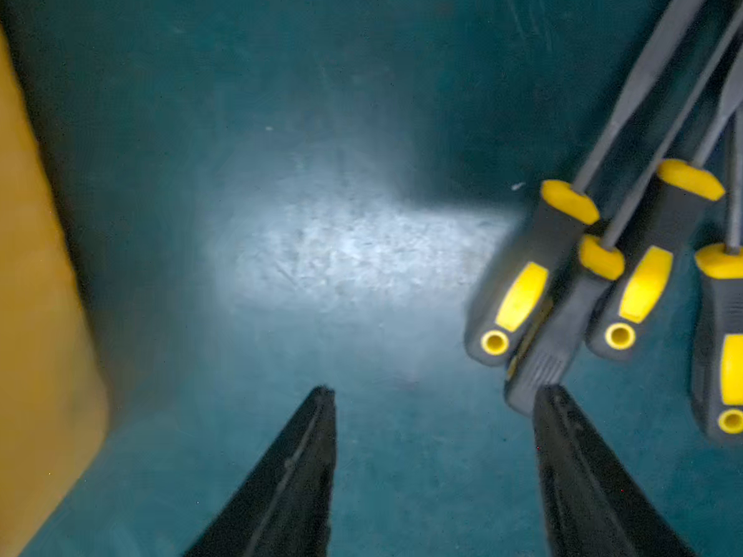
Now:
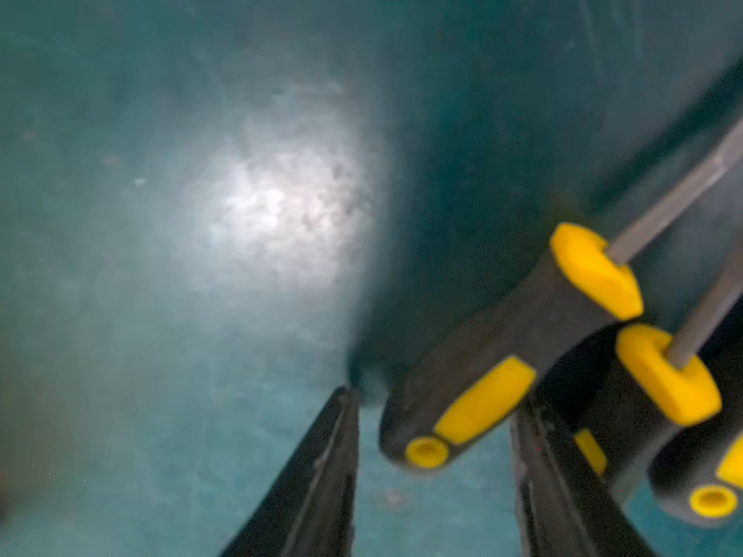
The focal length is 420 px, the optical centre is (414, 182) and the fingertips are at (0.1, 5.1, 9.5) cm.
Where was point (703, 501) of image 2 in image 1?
[614, 337]
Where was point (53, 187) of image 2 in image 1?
[216, 133]
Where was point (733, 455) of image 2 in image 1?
[627, 298]
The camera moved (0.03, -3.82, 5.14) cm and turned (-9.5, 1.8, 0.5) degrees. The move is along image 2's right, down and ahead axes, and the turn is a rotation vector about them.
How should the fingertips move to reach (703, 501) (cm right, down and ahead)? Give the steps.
Match in image 1: (614, 337)
Lens distortion: small
Corrected for the turn = (614, 337) rotated by (9.5, -1.8, -0.5) degrees = (591, 259)
Disparity in y = 259 - 501 = -242 px
Pixels from centre = 259 - 182 = 77 px
Depth = (focal length · move down - pixels from centre · move ahead) / disparity = (420 · (-3.82) - 77 · 5.14) / (-242) = (-1604.4 - 395.78) / (-242) = -2000.18 / (-242) = 8.3 cm
Right of the camera ≈ 5.7 cm
Down from the camera ≈ 5.9 cm
Offset = (right, down, depth) - fingertips = (5.7, 5.9, 8.3) - (0.1, 5.1, 9.5) = (5.6, 0.8, -1.2) cm
Between the fingers? no
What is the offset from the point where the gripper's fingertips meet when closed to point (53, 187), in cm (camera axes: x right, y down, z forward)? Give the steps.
Match in image 1: (216, 133)
Lens distortion: small
Corrected for the turn = (216, 133) rotated by (9.5, -1.8, -0.5) degrees = (192, 61)
Disparity in x = 192 - 53 = 139 px
Pixels from centre = 192 - 414 = -222 px
Depth = (focal length · move right - pixels from centre · move ahead) / disparity = (420 · 0.03 - (-222) · 5.14) / 139 = (12.6 - (-1141.08)) / 139 = 1153.68 / 139 = 8.3 cm
Right of the camera = (x - centre x) · depth / focal length = (53 - 414) · 8.3 / 420 = -7.1 cm
Down from the camera = (y - centre y) · depth / focal length = (187 - 182) · 8.3 / 420 = 0.1 cm
Offset = (right, down, depth) - fingertips = (-7.1, 0.1, 8.3) - (0.1, 5.1, 9.5) = (-7.2, -5.0, -1.2) cm
Between the fingers? no
